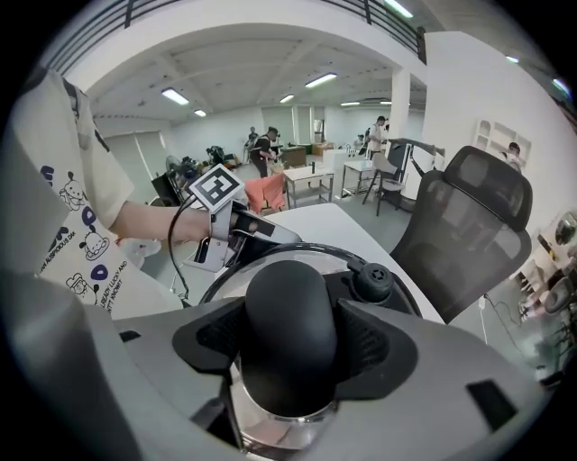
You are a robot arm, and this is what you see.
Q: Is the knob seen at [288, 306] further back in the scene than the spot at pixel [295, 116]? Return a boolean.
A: false
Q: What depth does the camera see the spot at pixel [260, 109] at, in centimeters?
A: about 444.4 cm
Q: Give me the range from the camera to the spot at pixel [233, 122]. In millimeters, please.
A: about 4367 mm
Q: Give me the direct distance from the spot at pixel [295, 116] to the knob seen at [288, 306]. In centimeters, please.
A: about 714.7 cm
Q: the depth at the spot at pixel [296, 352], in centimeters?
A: about 6.3 cm
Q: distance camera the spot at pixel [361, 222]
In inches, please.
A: about 71.2 in
